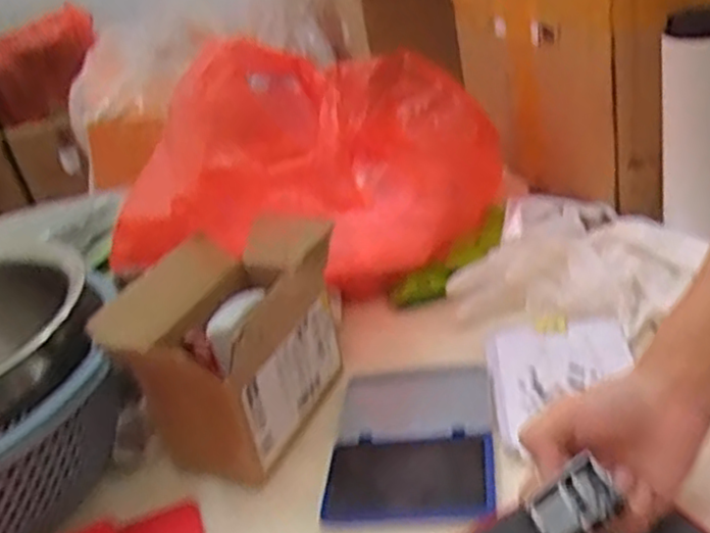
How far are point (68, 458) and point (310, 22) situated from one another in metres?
0.979

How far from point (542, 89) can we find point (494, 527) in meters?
0.501

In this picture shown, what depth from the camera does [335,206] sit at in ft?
2.441

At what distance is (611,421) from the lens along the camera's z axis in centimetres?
44.7

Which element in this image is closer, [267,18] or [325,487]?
[325,487]

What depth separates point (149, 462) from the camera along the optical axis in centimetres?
60.8

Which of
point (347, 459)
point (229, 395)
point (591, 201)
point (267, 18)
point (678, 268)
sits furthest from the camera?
point (267, 18)

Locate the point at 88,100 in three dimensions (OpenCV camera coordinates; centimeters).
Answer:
(-42.1, -26.1, 118.0)

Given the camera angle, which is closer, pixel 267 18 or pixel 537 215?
pixel 537 215

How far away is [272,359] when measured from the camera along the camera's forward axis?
551 millimetres

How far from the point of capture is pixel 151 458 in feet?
1.999

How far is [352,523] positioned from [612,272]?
31.9cm

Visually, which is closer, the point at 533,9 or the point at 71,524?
the point at 71,524

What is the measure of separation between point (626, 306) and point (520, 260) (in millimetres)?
107

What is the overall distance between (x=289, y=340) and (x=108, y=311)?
13.5cm

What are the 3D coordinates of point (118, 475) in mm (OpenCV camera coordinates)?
(-186, 164, 589)

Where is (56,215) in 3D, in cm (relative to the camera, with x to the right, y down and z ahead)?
(-37.7, -6.4, 94.7)

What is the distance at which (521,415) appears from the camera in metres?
0.567

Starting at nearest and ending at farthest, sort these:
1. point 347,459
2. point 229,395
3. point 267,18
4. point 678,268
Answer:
1. point 229,395
2. point 347,459
3. point 678,268
4. point 267,18

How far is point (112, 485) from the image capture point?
1.907 ft

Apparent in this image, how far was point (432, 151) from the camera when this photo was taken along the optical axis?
804mm

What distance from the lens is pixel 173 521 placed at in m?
0.549

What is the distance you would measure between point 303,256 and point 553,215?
0.340m
